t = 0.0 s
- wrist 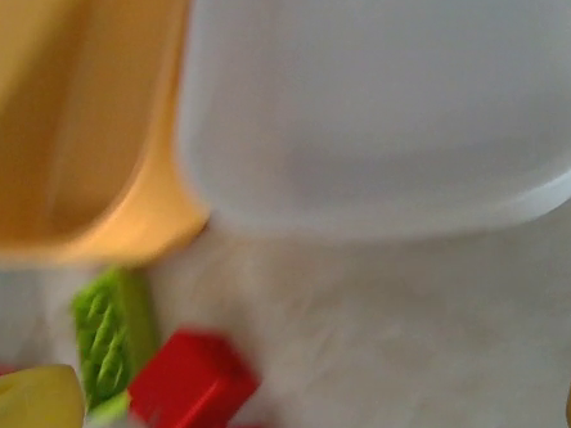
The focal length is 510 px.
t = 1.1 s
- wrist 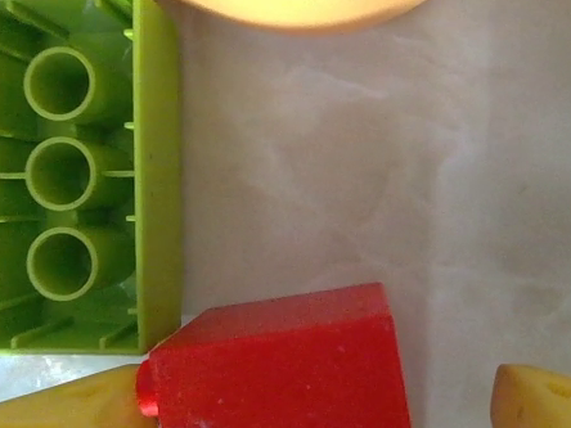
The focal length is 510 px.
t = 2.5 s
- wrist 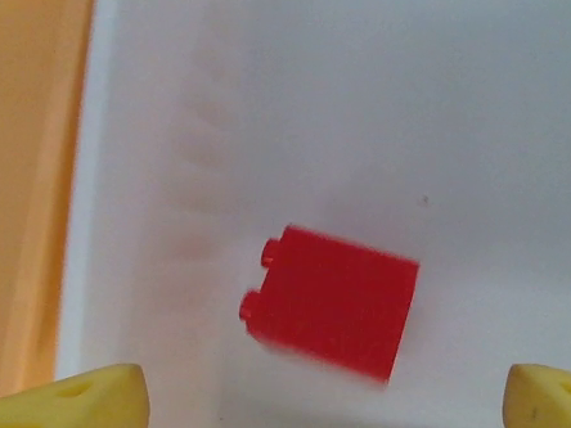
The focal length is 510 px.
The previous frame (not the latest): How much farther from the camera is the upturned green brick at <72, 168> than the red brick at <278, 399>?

1.0 inches

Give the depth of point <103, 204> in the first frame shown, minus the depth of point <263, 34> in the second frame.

7.9 inches

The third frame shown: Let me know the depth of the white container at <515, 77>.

6.3 inches

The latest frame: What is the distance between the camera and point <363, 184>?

6.6 inches

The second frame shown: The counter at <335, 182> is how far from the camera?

4.2 inches

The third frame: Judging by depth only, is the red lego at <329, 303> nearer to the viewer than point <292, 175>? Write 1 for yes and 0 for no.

1

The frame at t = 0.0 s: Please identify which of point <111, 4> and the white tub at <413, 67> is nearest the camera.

the white tub at <413, 67>

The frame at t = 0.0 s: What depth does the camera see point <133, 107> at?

12.7 inches

